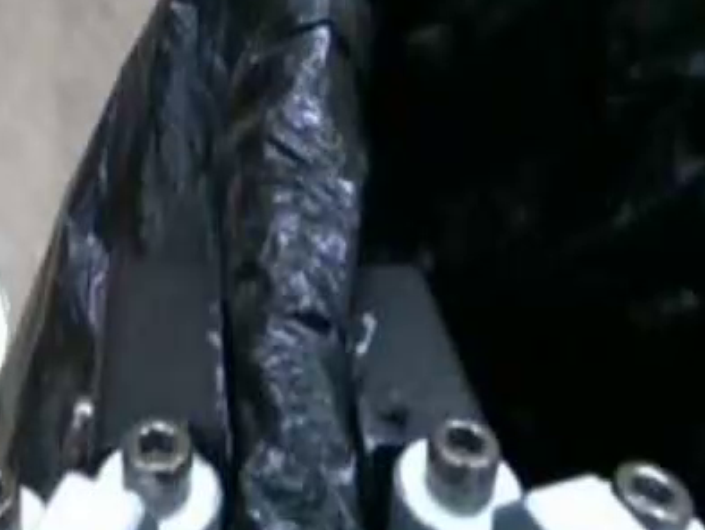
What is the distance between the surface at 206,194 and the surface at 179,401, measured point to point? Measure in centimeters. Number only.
3.7
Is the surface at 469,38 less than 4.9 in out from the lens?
nope
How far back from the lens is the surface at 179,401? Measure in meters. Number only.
0.098
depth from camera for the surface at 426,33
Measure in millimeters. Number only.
186
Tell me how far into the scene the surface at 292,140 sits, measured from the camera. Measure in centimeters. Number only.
11.8
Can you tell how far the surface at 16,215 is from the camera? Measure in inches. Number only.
19.4
